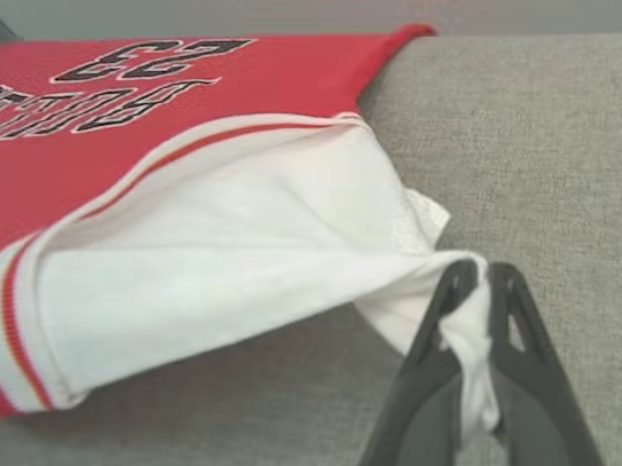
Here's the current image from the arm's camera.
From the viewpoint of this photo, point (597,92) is 216 millimeters away.
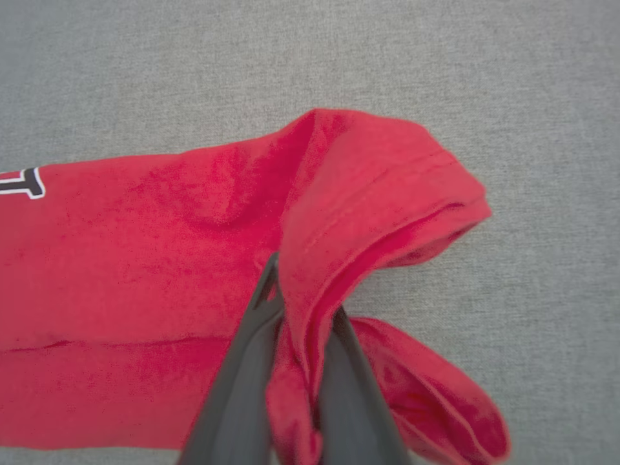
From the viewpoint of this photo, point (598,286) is 137 millimeters away.
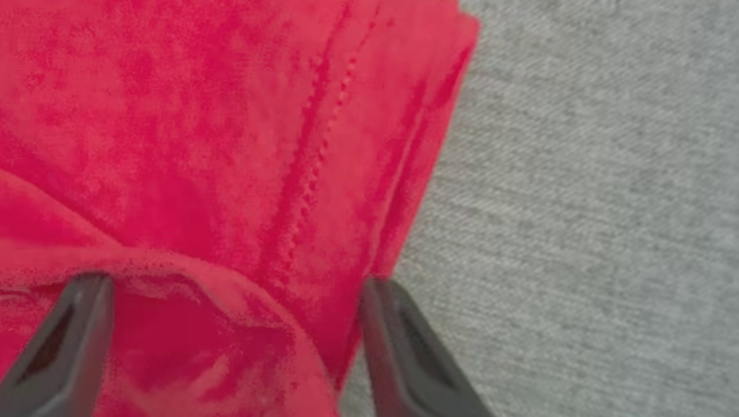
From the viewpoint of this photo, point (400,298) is 101 millimeters away.
